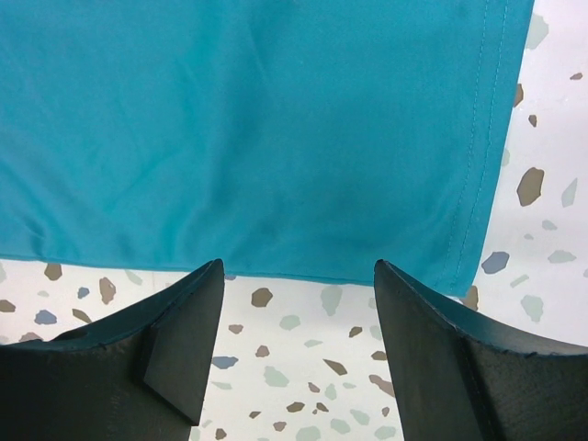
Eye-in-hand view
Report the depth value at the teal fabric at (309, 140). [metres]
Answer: approximately 0.194m
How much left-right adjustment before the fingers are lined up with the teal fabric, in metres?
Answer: right 0.005m
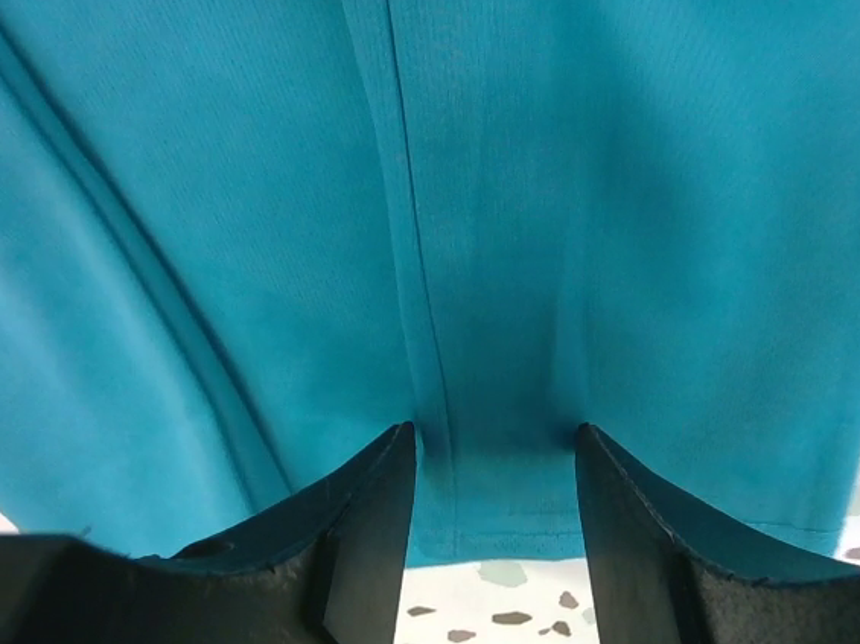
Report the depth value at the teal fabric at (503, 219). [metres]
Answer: approximately 0.120m
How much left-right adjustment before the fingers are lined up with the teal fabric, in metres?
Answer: right 0.002m
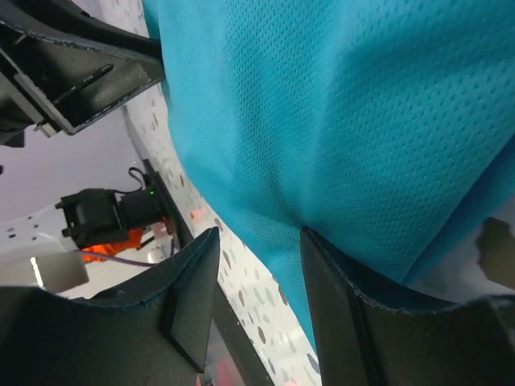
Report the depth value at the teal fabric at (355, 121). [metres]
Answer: approximately 0.095m
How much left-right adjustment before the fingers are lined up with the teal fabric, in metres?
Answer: right 0.029m
